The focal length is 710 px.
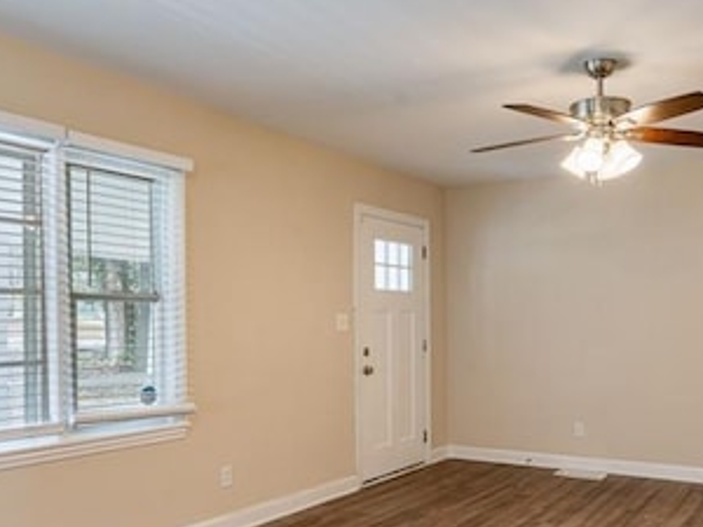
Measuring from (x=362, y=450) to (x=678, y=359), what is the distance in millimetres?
2493

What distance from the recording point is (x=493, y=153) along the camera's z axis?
5032 mm

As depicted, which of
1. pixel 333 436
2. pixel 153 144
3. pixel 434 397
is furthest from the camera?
pixel 434 397

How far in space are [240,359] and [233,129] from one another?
53.0 inches

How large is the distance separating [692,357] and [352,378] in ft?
8.38

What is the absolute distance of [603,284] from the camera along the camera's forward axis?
18.1 feet

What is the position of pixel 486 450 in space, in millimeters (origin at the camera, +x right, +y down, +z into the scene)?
(1191, 1648, 6020)

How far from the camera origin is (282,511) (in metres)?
4.45

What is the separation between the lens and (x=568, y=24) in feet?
9.50

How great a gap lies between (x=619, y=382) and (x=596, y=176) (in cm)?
262

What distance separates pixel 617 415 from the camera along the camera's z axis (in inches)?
211

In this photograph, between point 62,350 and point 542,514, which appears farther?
point 542,514

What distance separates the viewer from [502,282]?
6.04 meters

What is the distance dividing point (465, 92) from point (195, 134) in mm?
1497

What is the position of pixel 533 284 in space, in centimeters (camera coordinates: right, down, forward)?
(155, 18, 588)

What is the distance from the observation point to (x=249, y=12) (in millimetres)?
2982

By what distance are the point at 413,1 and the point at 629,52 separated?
106cm

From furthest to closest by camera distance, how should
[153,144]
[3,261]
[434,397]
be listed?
[434,397] > [153,144] > [3,261]

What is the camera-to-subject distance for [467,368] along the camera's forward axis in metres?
6.18

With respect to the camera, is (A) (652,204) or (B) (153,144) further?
(A) (652,204)

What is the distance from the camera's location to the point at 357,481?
16.8 feet

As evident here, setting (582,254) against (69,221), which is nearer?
(69,221)

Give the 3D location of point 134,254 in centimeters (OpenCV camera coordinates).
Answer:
(-109, -3, 384)
